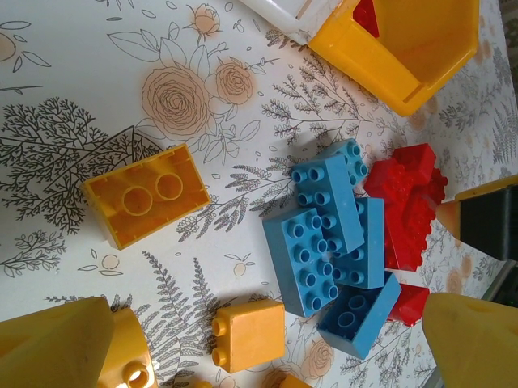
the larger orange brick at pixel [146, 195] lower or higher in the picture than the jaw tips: higher
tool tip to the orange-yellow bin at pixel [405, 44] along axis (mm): 239
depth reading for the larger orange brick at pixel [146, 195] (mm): 141
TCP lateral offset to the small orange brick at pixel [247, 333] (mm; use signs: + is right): -10
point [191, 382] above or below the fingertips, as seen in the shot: below
